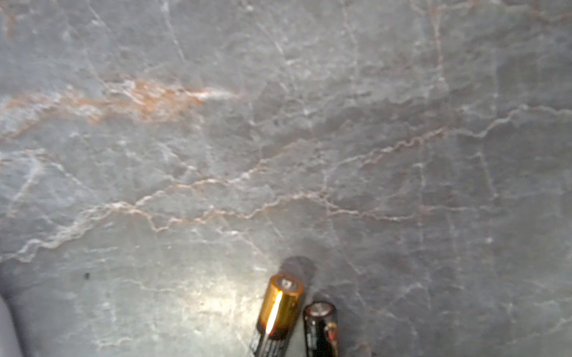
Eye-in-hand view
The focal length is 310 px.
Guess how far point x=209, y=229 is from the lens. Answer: I'd say 10.0 centimeters.
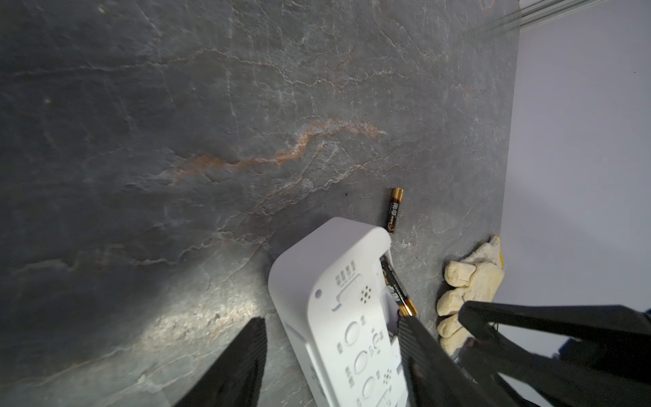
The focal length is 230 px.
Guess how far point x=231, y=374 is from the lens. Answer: I'd say 6.3 centimeters.
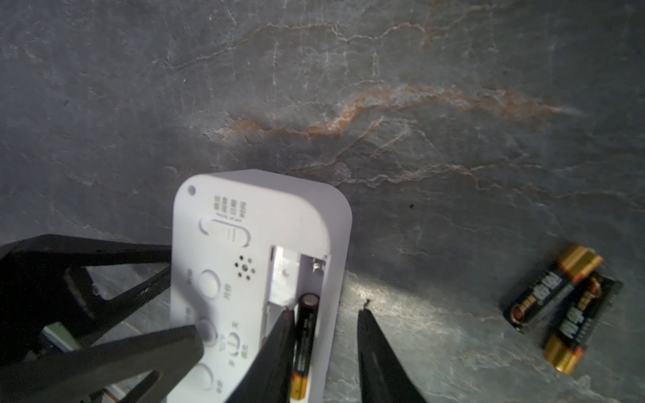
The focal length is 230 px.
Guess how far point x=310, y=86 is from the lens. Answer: I'd say 12.5 centimeters.
